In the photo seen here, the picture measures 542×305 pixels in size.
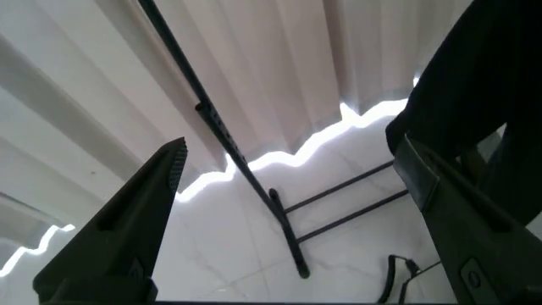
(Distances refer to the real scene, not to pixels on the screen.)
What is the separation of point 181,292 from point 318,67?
103.1 cm

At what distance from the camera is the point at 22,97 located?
0.81 m

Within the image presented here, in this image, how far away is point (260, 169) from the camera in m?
1.32

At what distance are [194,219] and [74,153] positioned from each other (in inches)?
21.27

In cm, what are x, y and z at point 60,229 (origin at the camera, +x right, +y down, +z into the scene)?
(-104.6, 37.3, 136.6)

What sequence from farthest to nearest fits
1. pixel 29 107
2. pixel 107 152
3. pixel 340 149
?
pixel 340 149 > pixel 107 152 > pixel 29 107

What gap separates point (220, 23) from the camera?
0.85m

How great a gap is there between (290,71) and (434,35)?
0.63 meters

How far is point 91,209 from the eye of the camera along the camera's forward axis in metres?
1.17

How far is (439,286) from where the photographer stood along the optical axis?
0.67 metres

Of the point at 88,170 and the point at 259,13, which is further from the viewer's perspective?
the point at 88,170

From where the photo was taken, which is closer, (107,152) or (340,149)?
(107,152)

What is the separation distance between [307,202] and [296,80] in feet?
1.64

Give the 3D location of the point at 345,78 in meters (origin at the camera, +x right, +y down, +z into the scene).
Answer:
(0.317, -0.319, 1.150)

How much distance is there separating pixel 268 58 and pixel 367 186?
25.35 inches

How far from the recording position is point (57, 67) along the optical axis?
78.4cm

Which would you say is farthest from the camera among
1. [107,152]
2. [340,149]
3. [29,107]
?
[340,149]

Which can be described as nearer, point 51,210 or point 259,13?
point 259,13

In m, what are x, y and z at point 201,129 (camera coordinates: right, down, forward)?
(-0.277, -0.104, 1.122)

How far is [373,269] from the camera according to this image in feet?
3.11

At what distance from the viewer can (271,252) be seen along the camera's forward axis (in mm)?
1078

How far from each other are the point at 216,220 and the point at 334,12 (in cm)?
94.6

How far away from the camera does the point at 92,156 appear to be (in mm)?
1019
